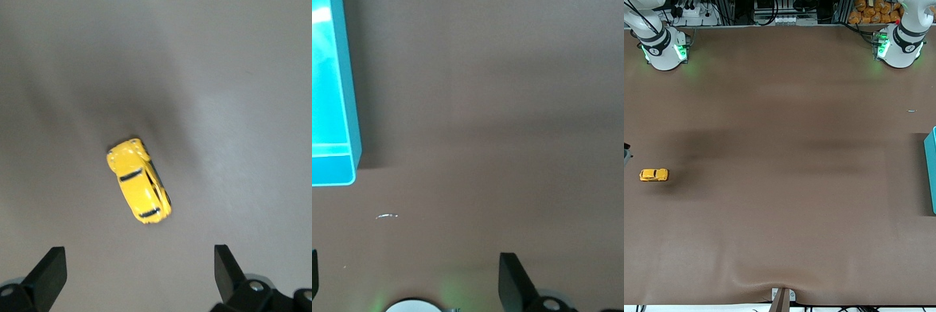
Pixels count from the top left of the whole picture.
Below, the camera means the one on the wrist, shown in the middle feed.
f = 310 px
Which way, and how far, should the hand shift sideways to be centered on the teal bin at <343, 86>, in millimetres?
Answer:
Close to 109mm to the left.
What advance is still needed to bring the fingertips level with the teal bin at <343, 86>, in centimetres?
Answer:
27.8cm more.
